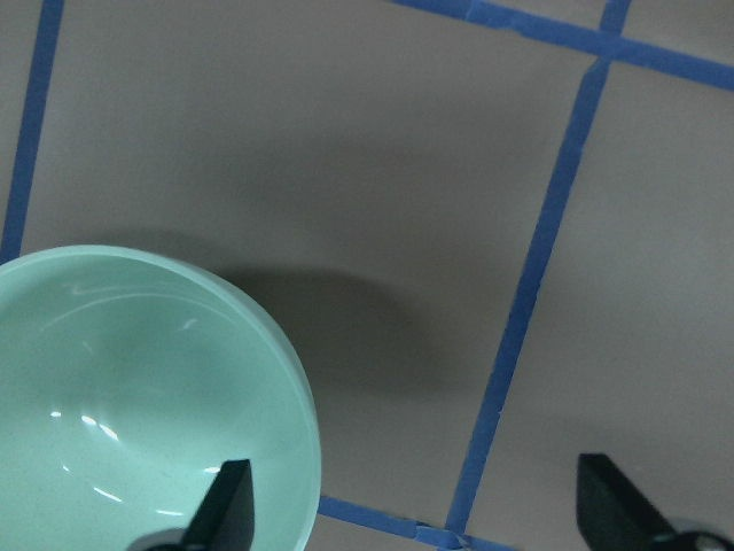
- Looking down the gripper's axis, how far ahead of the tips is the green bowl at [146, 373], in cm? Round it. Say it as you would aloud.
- Eight centimetres.
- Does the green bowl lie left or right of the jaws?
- Left.
